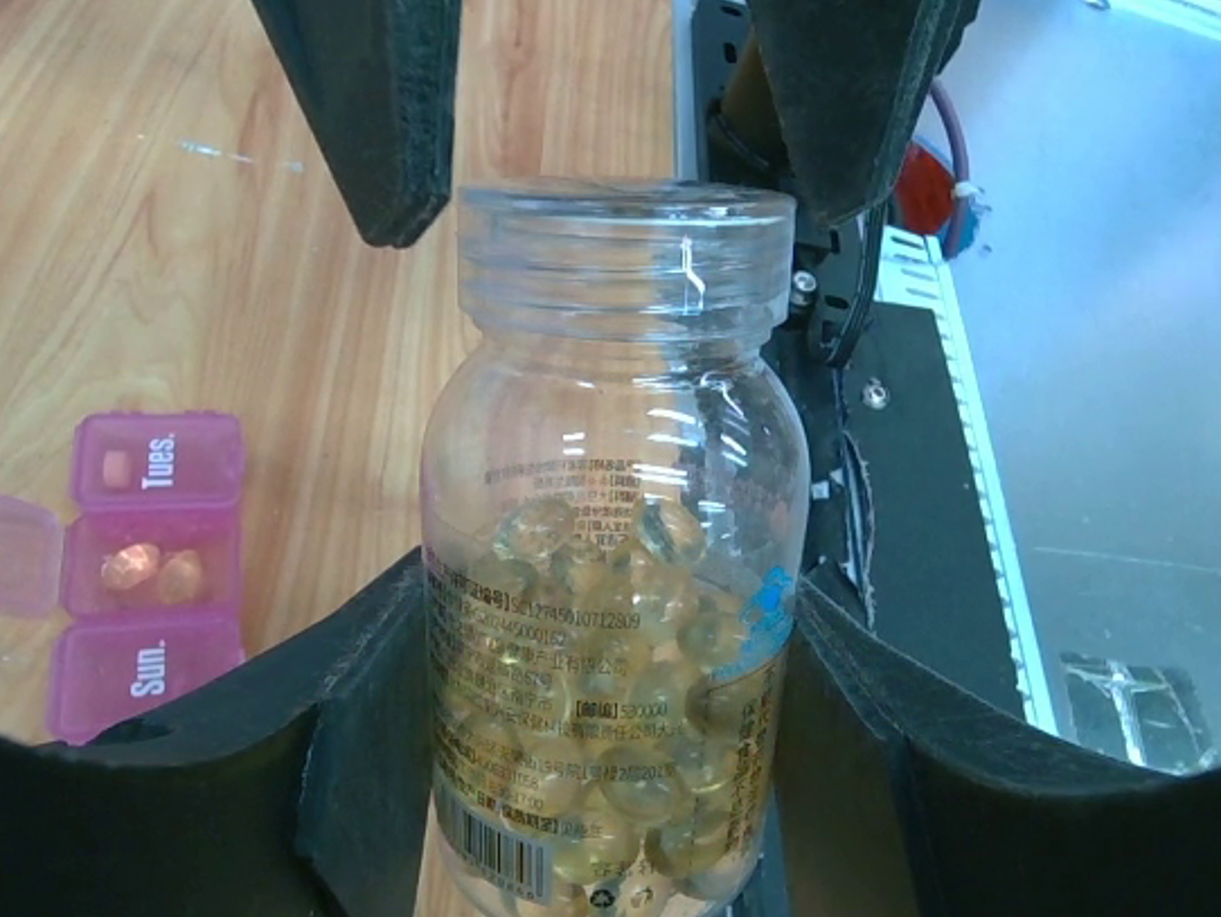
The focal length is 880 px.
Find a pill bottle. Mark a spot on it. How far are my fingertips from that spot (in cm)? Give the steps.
Where the fingertips would meet: at (608, 577), depth ≈ 14.9 cm
Pill bottle: at (616, 460), depth ≈ 9.4 cm
Ahead = object depth − fingertip depth = 9.4 − 14.9 = -5.5 cm
Right of the fingertips ≈ 0.1 cm
Down from the fingertips ≈ -1.9 cm
Straight-line distance = √(ahead² + right² + down²) = √((-5.5)² + 0.1² + (-1.9)²) = 5.8 cm
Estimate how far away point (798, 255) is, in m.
0.35
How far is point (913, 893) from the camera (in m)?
0.07
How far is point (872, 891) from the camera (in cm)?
8.2
